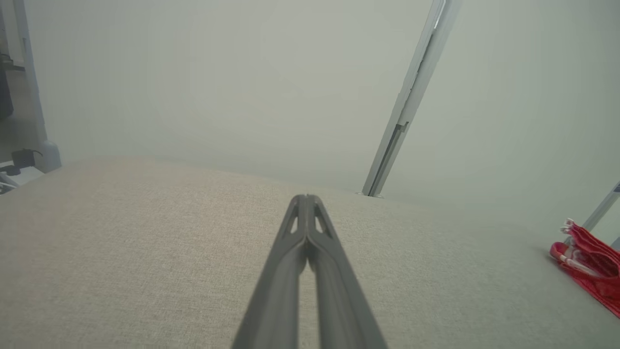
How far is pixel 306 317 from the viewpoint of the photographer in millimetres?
217

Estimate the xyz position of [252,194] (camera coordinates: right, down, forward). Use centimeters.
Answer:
(-9.4, 1.3, 38.9)

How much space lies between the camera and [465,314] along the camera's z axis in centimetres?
26.1

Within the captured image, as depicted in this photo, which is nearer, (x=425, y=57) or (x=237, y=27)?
(x=237, y=27)

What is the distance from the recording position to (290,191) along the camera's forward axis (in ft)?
1.435

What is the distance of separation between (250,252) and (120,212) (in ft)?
0.558

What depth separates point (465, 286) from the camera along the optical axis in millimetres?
302

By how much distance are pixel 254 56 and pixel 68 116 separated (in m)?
0.534

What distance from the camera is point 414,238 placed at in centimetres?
37.8

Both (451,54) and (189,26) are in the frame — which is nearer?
(189,26)

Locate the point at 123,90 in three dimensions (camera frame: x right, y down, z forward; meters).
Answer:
(-0.491, -0.253, 0.609)

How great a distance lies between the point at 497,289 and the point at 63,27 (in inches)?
39.79

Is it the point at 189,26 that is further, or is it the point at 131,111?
the point at 131,111

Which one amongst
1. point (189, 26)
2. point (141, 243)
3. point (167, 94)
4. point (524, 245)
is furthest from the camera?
point (167, 94)

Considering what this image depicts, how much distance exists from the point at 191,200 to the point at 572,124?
1166 mm

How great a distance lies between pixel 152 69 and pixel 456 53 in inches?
32.18

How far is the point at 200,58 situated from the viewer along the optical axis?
23.56 inches

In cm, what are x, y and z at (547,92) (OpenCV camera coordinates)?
(74.2, -29.4, 71.0)

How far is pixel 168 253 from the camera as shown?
245 mm

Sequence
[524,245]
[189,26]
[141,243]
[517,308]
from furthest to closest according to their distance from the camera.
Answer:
[189,26], [524,245], [517,308], [141,243]

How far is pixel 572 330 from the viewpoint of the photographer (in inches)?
10.91

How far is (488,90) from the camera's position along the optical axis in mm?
702

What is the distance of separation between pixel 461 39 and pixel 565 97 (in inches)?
16.78
